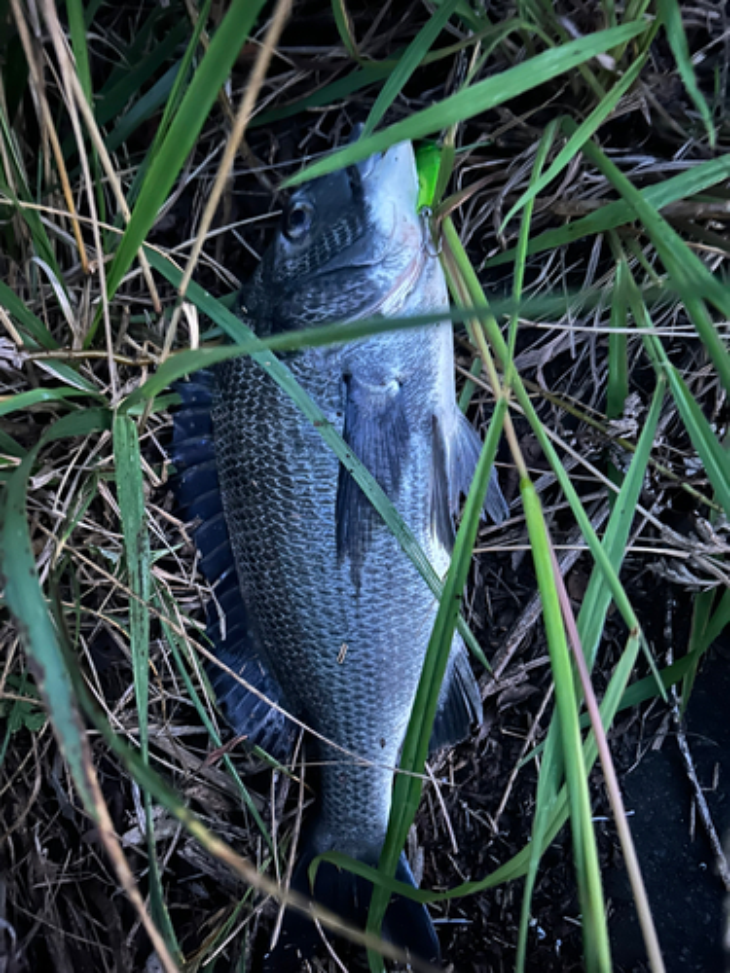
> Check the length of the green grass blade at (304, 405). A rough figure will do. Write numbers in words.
Two hundred twenty millimetres
